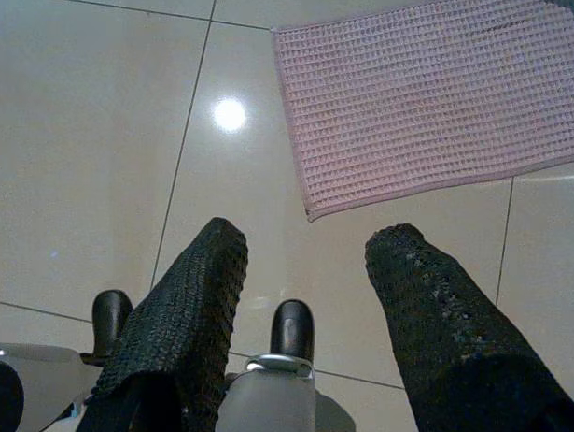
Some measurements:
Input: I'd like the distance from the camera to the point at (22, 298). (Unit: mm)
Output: 659 millimetres.
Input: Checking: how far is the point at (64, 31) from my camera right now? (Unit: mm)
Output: 708 millimetres.
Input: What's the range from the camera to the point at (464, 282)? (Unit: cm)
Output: 7.0 centimetres.
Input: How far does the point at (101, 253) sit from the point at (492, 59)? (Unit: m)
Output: 0.762 metres.
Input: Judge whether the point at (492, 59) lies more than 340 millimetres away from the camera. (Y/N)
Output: Y.
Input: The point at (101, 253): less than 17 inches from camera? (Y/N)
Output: N.
